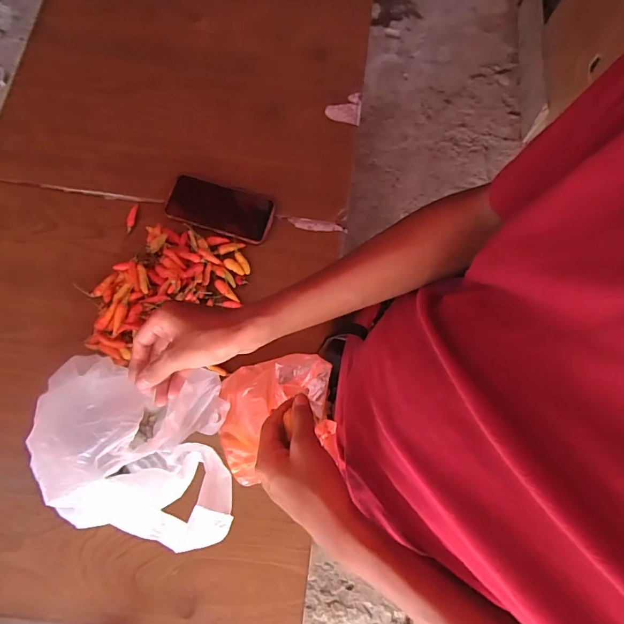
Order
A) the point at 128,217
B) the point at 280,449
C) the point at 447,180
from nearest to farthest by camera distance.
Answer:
1. the point at 280,449
2. the point at 128,217
3. the point at 447,180

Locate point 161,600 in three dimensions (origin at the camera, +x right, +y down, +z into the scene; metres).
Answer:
(-0.194, 0.373, 0.554)

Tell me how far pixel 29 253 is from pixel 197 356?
0.450 m

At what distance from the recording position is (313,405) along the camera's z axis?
1.957ft

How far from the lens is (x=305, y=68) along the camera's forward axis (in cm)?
76.2

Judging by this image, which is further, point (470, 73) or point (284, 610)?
point (470, 73)

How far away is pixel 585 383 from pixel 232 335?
26.5 centimetres

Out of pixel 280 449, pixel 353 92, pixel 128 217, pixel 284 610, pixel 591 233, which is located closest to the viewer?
pixel 591 233

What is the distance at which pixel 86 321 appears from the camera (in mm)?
645

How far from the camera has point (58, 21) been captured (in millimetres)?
768

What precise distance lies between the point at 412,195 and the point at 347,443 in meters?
1.349

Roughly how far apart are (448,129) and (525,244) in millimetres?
1587

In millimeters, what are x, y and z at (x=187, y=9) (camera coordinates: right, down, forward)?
(-223, -542, 769)

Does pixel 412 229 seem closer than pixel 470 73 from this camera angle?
Yes

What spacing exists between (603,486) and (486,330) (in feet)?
0.427

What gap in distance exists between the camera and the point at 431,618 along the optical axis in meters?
0.291

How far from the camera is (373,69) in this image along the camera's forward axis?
1690 mm

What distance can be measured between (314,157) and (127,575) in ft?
2.156

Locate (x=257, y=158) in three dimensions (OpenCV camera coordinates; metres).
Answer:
(-0.088, -0.249, 0.696)

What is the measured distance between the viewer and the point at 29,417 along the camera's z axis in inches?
24.00

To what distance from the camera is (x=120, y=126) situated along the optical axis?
718mm

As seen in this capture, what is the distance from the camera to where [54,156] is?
27.75 inches

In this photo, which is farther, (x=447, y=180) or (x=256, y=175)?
(x=447, y=180)
